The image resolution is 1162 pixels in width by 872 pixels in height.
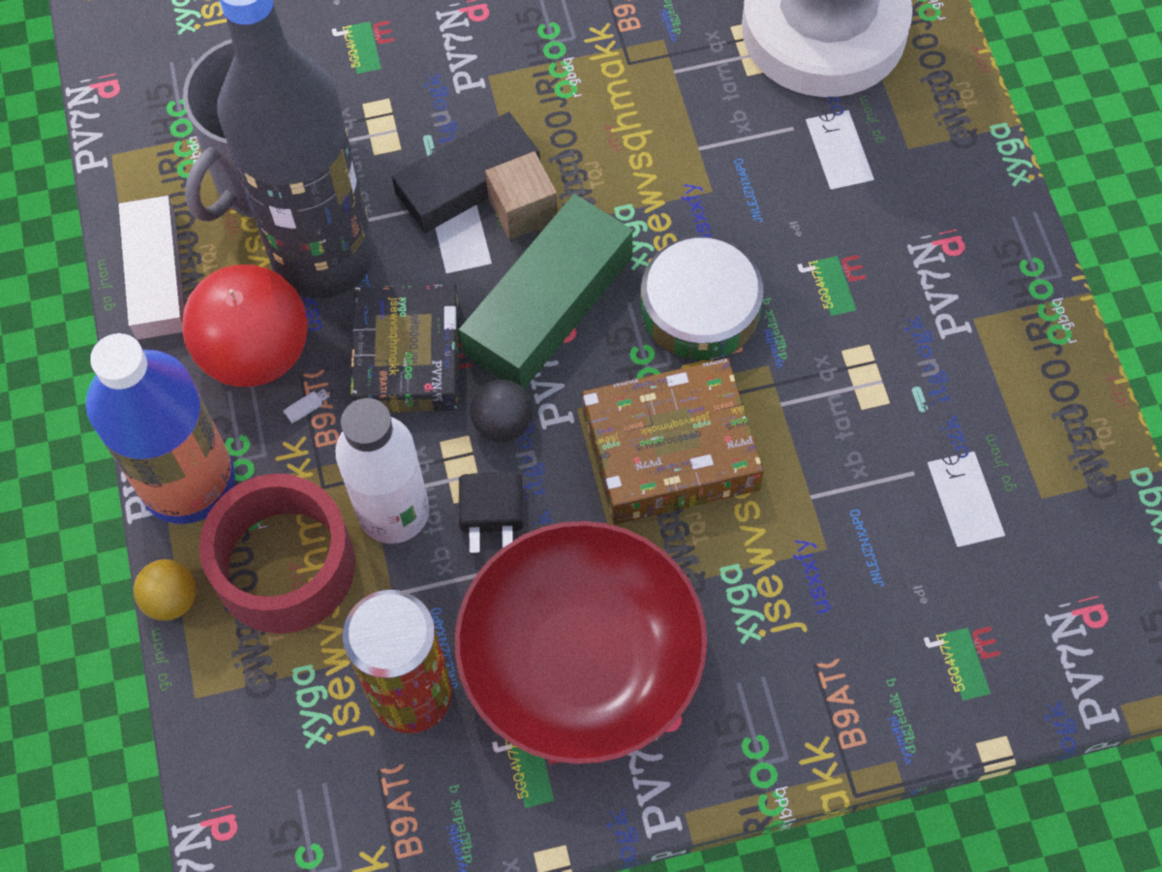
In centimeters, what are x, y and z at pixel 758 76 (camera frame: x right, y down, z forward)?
(13.5, -27.4, 132.0)

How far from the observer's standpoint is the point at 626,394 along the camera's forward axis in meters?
1.171

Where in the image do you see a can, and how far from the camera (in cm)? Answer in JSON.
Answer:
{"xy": [398, 661], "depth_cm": 99.6}

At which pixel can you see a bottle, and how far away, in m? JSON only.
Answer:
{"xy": [158, 430], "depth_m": 1.057}

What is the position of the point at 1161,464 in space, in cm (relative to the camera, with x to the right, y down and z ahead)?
(39.6, 1.9, 118.3)

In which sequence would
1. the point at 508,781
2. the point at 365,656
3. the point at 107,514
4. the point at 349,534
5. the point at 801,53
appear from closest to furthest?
the point at 365,656, the point at 508,781, the point at 349,534, the point at 801,53, the point at 107,514

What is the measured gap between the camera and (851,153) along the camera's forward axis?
1.290 m

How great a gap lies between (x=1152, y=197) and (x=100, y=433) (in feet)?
4.438

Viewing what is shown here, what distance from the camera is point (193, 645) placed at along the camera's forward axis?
1.142 metres

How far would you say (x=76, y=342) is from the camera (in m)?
1.934

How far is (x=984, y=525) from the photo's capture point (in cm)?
116.7

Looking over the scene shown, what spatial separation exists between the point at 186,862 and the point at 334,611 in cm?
18.4

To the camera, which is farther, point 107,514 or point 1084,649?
point 107,514

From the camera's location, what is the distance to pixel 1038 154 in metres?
2.014

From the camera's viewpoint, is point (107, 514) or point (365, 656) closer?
point (365, 656)

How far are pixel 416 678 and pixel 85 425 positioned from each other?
0.994m

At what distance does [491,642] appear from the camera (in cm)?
112.3

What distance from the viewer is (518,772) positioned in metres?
1.103

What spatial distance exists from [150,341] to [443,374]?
219mm
